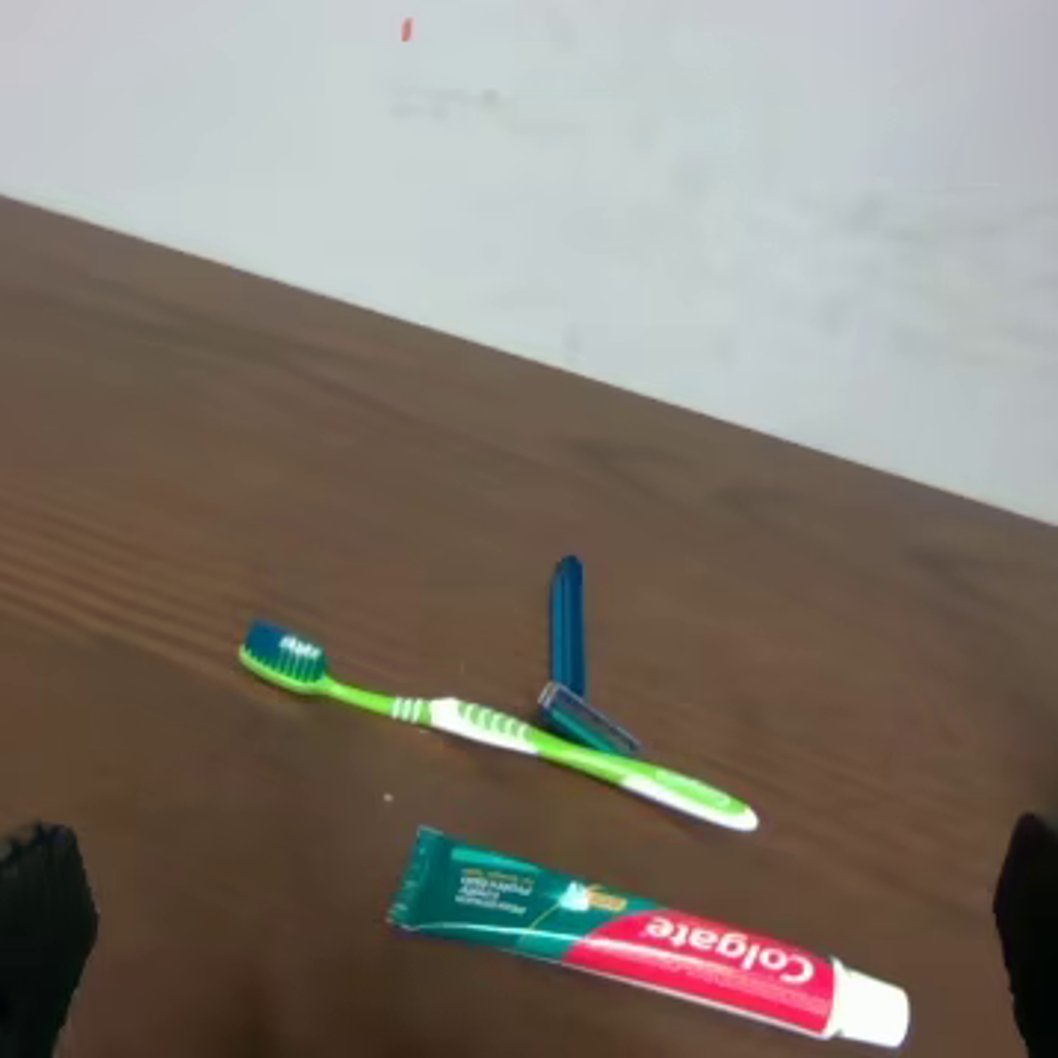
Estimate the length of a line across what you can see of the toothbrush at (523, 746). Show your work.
True size ≈ 18.3 cm
Endpoints: (246, 644), (751, 830)
Size in pixels = √((751 − 246)² + (830 − 644)²) = 538 px
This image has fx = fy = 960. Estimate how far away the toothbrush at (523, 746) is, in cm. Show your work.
Depth = focal length × true size / size in pixels = 960 × 18.3 / 538 = 32.7 cm
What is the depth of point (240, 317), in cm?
56.4
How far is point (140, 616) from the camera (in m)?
0.342
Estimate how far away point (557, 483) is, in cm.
49.5
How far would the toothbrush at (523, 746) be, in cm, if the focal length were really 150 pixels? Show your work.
Depth = focal length × true size / size in pixels = 150 × 18.3 / 538 = 5.1 cm
